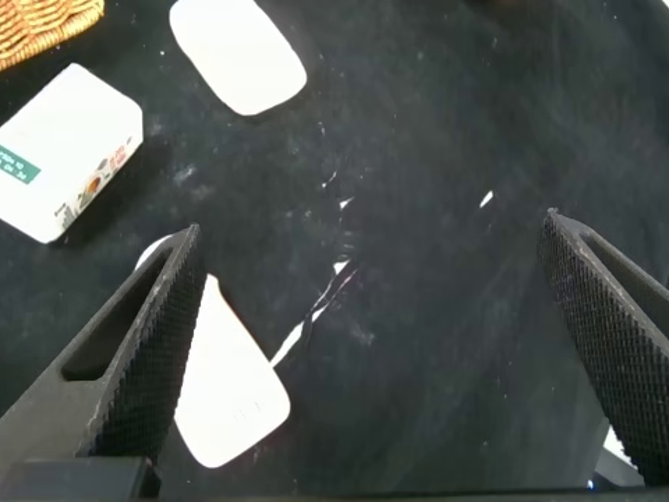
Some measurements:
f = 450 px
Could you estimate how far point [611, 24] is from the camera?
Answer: Its depth is about 20.7 in.
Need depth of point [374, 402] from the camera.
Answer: It's 10.9 in away.
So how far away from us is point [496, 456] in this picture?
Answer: It's 11.9 in away.
